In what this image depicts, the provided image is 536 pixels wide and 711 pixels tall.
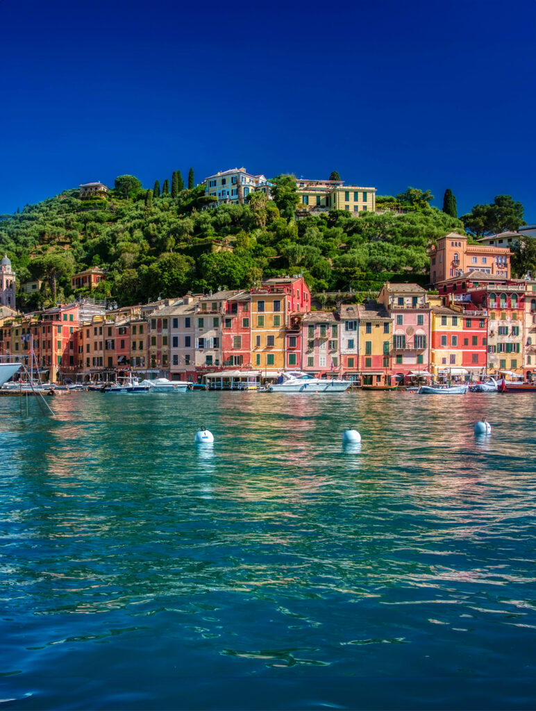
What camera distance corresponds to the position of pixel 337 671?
593 centimetres

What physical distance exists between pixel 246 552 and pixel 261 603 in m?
1.90

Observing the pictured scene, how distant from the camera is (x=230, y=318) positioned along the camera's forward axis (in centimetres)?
6431

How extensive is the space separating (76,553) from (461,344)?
59.1 meters

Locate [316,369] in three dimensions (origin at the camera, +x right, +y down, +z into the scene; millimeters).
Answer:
(5059, 1471, 62250)

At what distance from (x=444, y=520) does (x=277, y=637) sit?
5561 millimetres

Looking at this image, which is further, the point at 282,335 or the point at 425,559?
the point at 282,335

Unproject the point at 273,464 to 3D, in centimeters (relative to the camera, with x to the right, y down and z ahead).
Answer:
(17, 310, 1720)

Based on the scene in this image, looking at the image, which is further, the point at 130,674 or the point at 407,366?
the point at 407,366

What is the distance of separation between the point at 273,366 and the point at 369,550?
53.9 metres

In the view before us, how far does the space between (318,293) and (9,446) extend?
181ft

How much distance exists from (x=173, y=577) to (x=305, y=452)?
11.4 m

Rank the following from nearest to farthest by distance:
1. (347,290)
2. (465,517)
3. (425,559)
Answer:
(425,559), (465,517), (347,290)

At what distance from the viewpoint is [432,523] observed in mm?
11016

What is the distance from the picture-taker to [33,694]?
5473mm

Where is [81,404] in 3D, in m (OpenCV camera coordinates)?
(-13.60, 3.57, 43.94)

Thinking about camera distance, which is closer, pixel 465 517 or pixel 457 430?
pixel 465 517

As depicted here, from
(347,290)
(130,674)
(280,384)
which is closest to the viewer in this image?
(130,674)

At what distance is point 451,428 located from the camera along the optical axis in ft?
88.8

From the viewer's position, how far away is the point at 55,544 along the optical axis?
9789mm

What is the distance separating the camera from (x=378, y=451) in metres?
19.9

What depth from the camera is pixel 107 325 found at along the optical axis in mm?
72688

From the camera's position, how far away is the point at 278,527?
10742 millimetres
